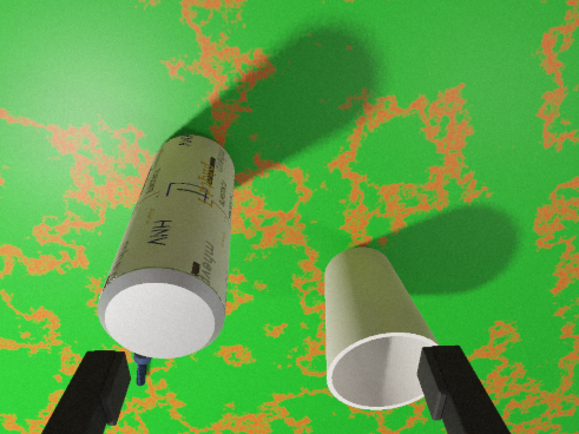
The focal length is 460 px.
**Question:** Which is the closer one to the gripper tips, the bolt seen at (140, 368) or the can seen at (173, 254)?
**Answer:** The can.

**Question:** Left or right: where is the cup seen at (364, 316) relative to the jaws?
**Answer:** Right.

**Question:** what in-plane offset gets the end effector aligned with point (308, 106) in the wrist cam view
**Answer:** Right: 23 mm, then up: 15 mm.

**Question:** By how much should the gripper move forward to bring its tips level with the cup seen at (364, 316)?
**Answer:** 120 mm.

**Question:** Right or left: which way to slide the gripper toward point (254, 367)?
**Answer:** Left.

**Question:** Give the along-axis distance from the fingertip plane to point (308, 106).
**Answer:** 187 mm.

